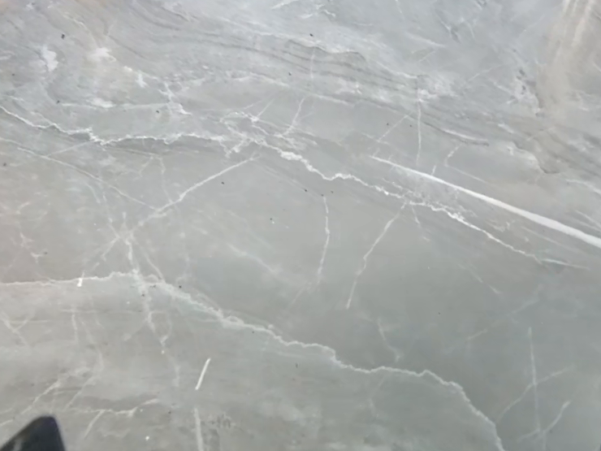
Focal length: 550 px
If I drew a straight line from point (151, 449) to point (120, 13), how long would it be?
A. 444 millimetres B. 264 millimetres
B
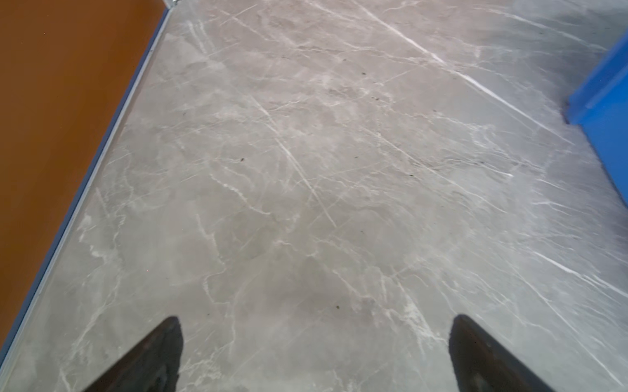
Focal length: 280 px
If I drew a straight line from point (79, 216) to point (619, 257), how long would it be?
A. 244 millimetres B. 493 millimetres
B
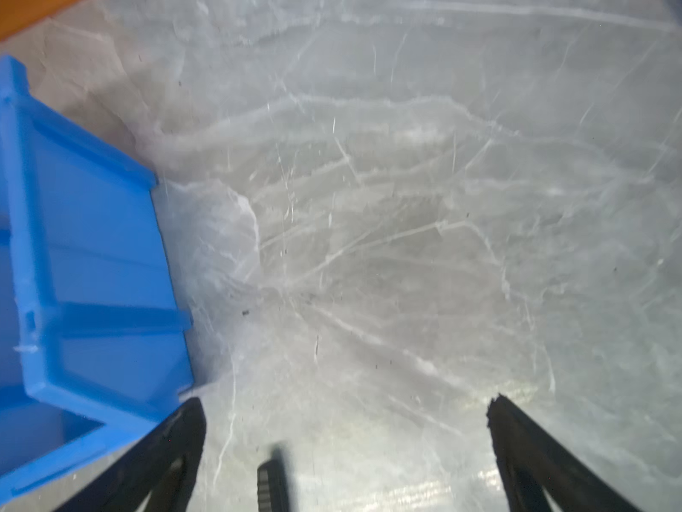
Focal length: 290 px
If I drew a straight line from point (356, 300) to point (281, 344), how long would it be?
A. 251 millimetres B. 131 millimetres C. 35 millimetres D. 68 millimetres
D
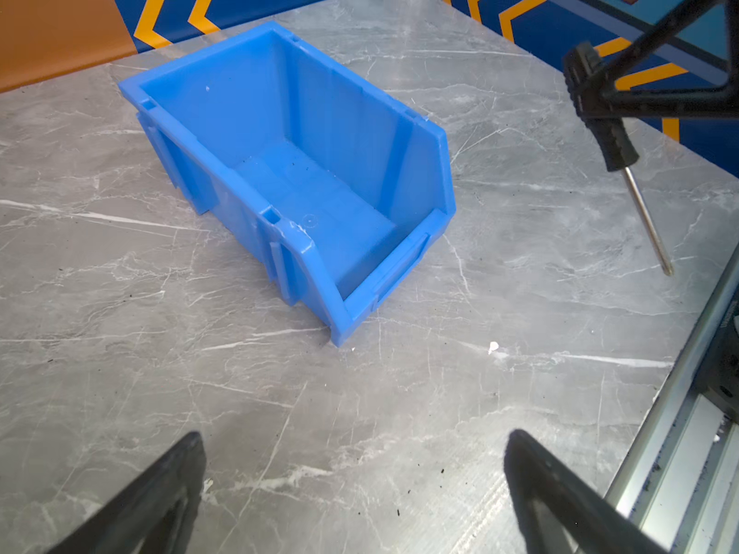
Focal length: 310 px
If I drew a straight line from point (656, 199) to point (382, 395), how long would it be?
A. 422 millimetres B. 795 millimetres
A
